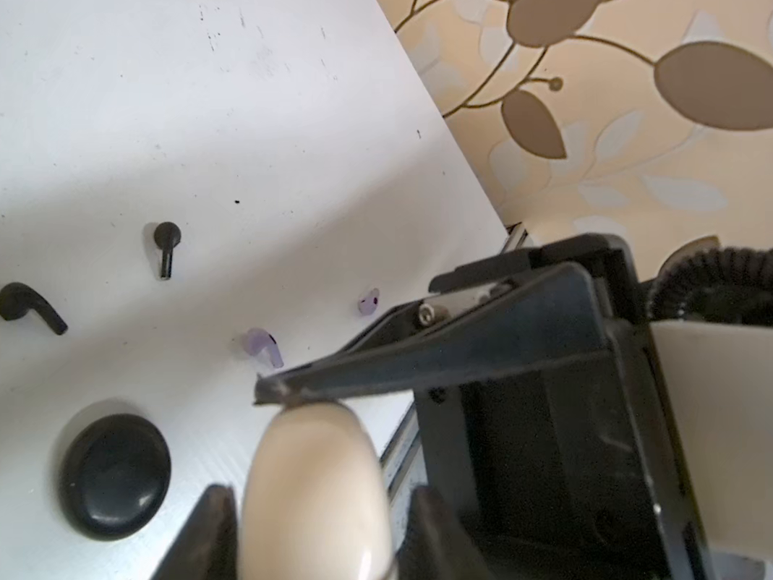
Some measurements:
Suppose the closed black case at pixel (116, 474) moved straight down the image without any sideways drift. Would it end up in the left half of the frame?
Yes
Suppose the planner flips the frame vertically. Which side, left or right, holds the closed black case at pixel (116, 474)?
Left
